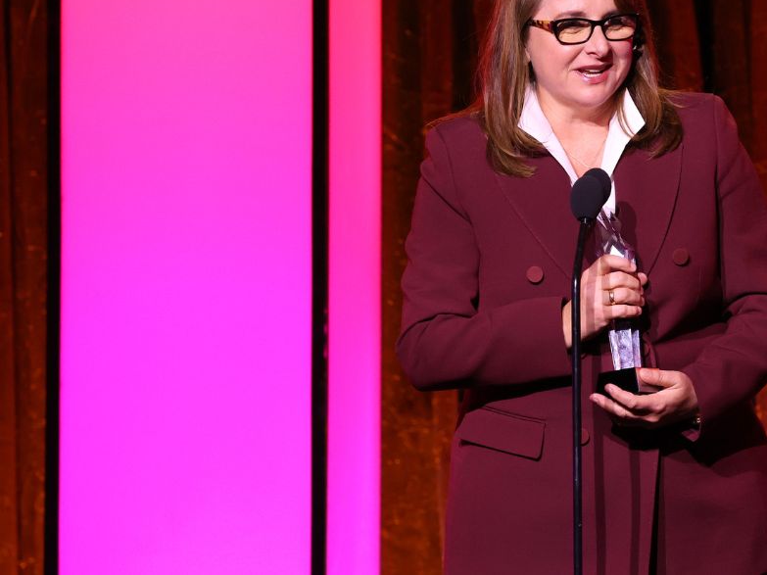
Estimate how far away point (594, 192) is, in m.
14.171
